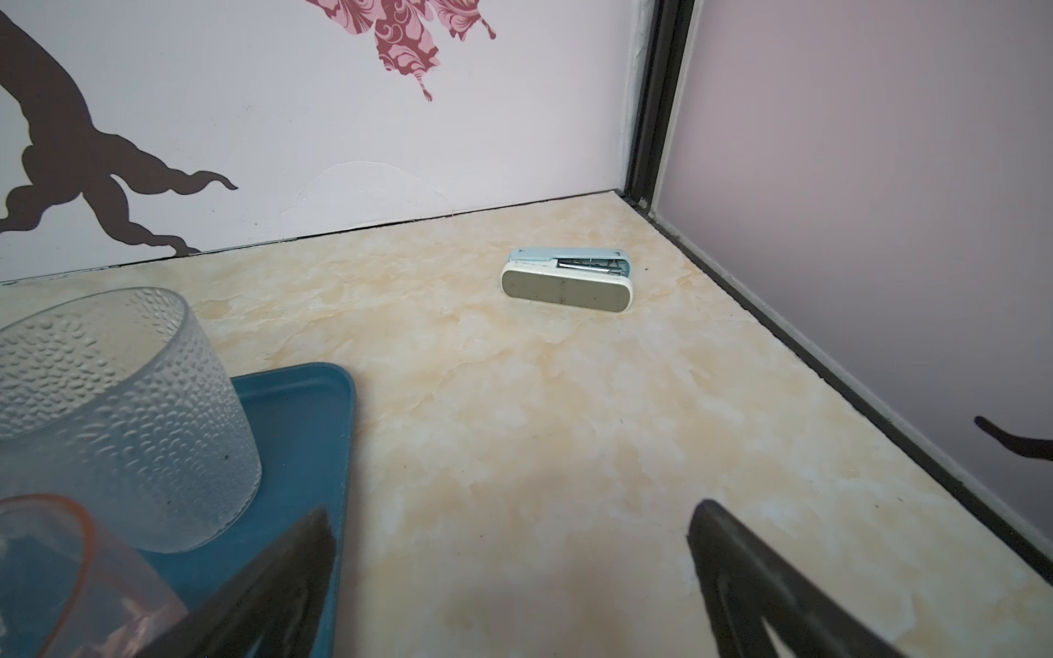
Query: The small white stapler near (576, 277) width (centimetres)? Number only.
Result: 4.8
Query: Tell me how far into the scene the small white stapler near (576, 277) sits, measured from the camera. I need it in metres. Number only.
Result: 0.296
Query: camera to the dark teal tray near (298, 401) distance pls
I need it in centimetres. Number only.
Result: 24.7
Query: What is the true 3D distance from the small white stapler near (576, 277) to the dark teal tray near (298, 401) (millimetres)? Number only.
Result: 216
